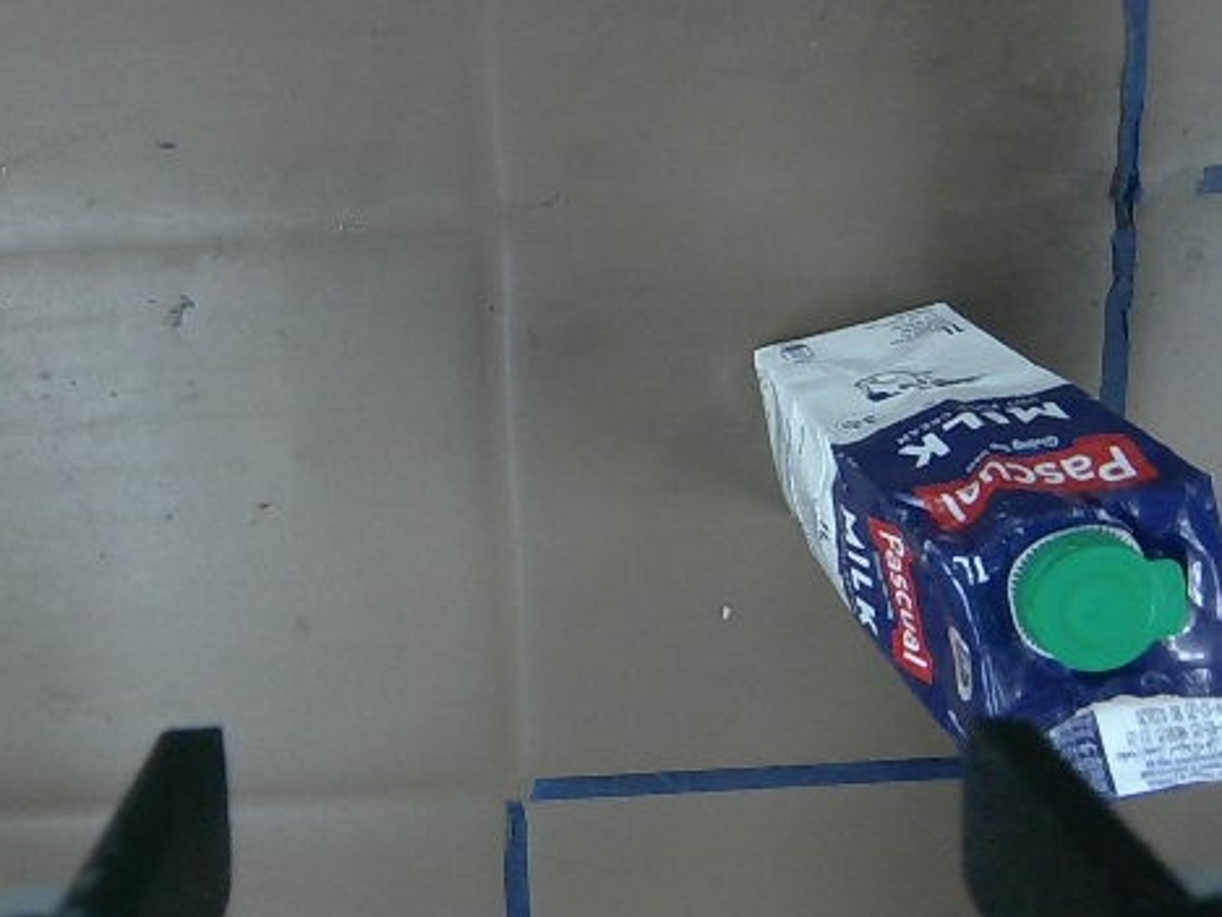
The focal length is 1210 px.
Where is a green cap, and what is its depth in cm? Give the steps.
Location: (1095, 602)
Edges: (1019, 563), (1166, 637)
Size in the image = sqrt((1166 - 1019)^2 + (637 - 563)^2) = 165 px
Actual size ≈ 3.6 cm
Distance from the camera = focal length * actual size / size in the image = 1210 * 3.6 / 165 = 26.4 cm
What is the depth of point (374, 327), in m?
0.46
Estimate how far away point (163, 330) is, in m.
0.46
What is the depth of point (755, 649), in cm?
48.9
